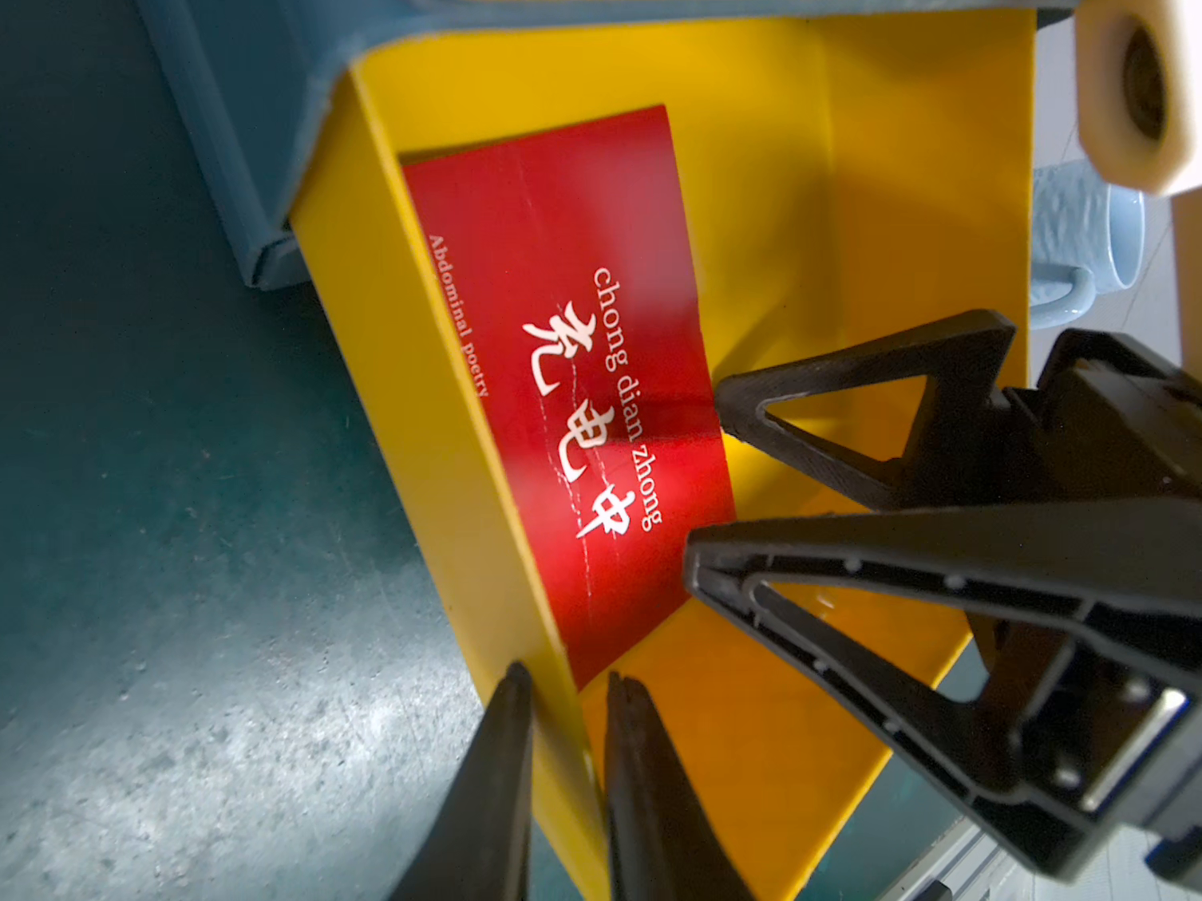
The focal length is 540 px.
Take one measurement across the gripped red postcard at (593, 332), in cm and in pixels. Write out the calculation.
Actual span ≈ 13.2 cm
Edges: (533, 135), (677, 606)
Apparent span = √((677 − 533)² + (606 − 135)²) = 493 px
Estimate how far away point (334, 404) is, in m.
0.174
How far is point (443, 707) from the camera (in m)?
0.197
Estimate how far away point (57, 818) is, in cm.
14.0
